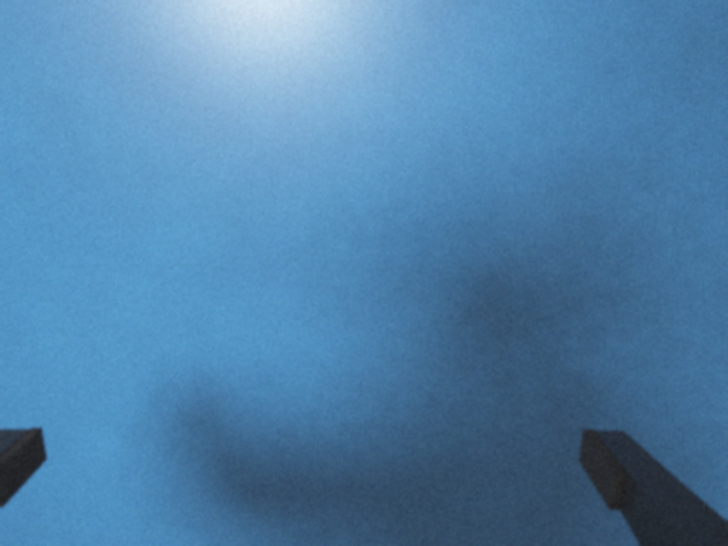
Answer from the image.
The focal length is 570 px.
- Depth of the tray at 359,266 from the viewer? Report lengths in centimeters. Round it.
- Roughly 18cm.
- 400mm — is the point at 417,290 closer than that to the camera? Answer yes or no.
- Yes.
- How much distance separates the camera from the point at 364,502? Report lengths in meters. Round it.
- Roughly 0.21m.
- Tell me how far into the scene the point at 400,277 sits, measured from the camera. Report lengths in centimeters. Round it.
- Roughly 18cm.
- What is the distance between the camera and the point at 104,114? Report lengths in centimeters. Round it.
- Roughly 17cm.
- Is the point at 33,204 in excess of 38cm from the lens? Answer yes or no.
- No.
